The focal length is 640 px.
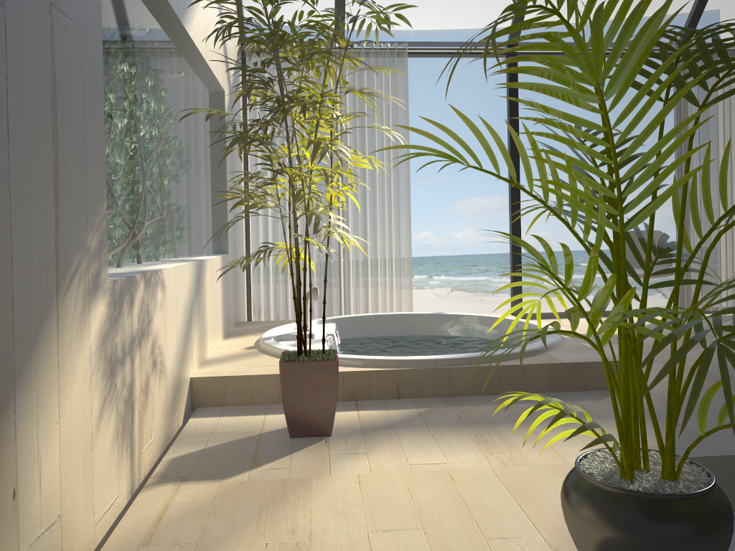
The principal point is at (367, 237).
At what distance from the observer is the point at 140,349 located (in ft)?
6.10

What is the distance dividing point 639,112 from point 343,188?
134cm

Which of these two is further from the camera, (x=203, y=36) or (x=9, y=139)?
(x=203, y=36)

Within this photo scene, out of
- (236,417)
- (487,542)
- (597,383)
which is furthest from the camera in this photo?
(597,383)

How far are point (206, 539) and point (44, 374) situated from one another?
56 cm

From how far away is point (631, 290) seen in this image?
3.35 ft

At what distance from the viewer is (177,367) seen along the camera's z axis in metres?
2.35

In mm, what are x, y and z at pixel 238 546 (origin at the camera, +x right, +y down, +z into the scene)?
(-288, 691, 1421)

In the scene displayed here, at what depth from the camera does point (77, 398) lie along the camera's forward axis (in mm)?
1364

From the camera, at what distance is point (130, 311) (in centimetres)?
177

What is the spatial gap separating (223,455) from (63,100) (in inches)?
47.4

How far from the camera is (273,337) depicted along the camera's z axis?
11.0 feet

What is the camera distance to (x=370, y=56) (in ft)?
15.5

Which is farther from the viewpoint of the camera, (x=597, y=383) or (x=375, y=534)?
(x=597, y=383)

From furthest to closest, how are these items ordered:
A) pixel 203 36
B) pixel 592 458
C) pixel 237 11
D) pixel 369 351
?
1. pixel 237 11
2. pixel 369 351
3. pixel 203 36
4. pixel 592 458

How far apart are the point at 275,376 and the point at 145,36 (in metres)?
1.38

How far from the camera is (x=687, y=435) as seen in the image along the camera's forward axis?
2.11 metres

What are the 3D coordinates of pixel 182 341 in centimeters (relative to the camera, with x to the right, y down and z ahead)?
(-71, 40, 245)

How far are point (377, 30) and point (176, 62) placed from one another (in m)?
0.86

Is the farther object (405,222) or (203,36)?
(405,222)

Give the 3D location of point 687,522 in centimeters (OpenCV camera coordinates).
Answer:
(54, 48, 107)

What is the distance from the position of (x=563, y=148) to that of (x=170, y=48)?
1362 cm

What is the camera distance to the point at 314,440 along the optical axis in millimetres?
2144
